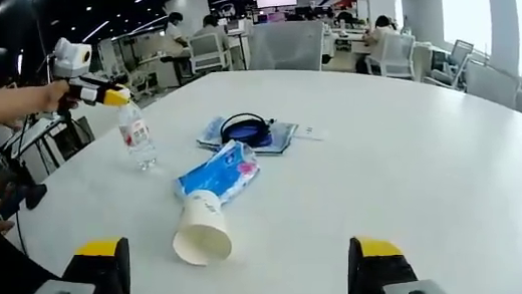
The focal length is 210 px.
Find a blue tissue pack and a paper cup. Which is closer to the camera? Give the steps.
Blue tissue pack: pixel (221, 172), depth ≈ 36.3 cm
Paper cup: pixel (202, 230), depth ≈ 22.2 cm
Compare the depths: 22.2 < 36.3
Answer: paper cup
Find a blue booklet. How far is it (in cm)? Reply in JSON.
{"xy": [277, 136], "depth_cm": 45.0}
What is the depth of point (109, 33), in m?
4.494
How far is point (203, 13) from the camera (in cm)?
474.8
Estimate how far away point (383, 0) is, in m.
3.029
